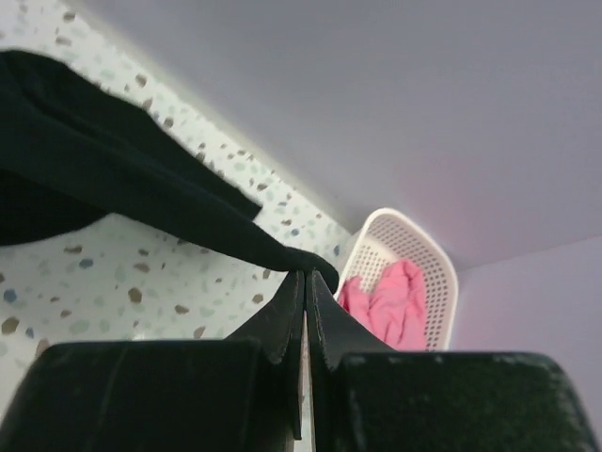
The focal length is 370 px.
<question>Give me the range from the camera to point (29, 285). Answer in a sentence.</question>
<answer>The camera sees point (29, 285) at a depth of 42.4 cm.</answer>
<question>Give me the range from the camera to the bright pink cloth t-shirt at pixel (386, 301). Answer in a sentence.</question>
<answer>The camera sees the bright pink cloth t-shirt at pixel (386, 301) at a depth of 63.9 cm.</answer>
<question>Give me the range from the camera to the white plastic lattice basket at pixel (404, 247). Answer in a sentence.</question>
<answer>The camera sees the white plastic lattice basket at pixel (404, 247) at a depth of 69.9 cm.</answer>
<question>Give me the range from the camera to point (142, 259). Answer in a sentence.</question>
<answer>The camera sees point (142, 259) at a depth of 49.8 cm.</answer>
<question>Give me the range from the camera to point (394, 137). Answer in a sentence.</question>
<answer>The camera sees point (394, 137) at a depth of 53.6 cm.</answer>
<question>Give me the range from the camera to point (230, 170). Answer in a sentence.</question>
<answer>The camera sees point (230, 170) at a depth of 60.9 cm.</answer>
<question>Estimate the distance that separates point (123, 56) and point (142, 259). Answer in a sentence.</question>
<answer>The real-world distance between point (123, 56) and point (142, 259) is approximately 32.3 cm.</answer>
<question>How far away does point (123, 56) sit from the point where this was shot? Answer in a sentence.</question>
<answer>As far as I can tell, point (123, 56) is 56.8 cm from the camera.</answer>
